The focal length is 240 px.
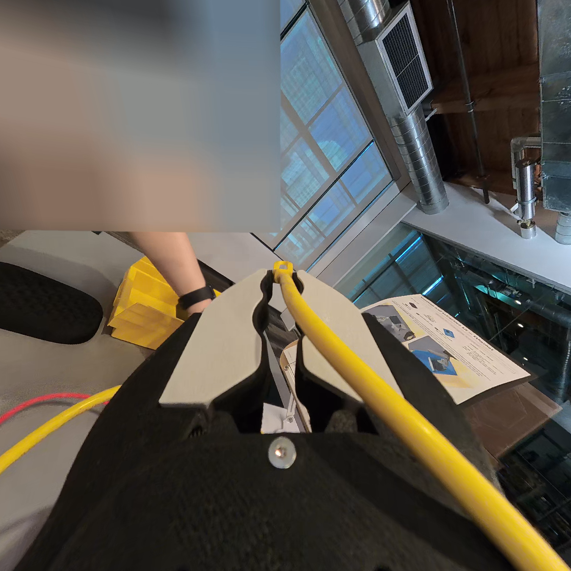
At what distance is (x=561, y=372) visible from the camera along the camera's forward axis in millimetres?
4633

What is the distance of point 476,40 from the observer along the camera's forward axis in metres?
2.103

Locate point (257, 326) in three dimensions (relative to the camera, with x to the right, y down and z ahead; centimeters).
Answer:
(-1.1, 1.6, 9.4)

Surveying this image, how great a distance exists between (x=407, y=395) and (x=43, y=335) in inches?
19.82

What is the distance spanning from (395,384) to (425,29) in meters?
3.643

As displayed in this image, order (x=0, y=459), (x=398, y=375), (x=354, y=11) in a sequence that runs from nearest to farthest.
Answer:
(x=398, y=375)
(x=0, y=459)
(x=354, y=11)

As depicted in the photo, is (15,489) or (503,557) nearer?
(503,557)

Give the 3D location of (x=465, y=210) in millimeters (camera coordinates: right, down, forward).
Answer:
(2264, -944, 3012)

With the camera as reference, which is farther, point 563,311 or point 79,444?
point 563,311

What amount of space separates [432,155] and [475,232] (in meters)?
1.020

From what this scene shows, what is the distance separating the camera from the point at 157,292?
2.107 ft

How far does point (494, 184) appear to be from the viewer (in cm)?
293.4

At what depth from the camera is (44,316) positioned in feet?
1.226

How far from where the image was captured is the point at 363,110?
9.510 ft

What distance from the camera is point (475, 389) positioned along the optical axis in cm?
42.7

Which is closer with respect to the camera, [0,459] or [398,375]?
[398,375]

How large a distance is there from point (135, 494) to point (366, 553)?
0.041 meters

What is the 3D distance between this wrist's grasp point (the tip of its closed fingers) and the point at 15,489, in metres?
0.359

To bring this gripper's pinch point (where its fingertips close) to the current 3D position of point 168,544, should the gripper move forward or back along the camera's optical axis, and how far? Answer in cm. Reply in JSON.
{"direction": "back", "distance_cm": 10.6}

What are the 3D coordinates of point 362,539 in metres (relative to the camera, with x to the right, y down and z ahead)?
(0.013, 0.042, 0.039)

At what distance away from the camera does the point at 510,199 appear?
2.728 metres

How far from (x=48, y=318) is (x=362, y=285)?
466.4cm

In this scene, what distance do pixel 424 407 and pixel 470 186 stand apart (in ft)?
13.453

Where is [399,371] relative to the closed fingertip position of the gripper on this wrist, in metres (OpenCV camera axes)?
(0.035, 0.032, -0.074)

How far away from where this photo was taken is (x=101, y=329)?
45.4 cm

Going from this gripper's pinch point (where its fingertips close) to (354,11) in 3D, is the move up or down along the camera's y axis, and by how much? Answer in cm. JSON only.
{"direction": "up", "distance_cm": 213.3}

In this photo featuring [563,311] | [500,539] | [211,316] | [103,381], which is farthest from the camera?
[563,311]
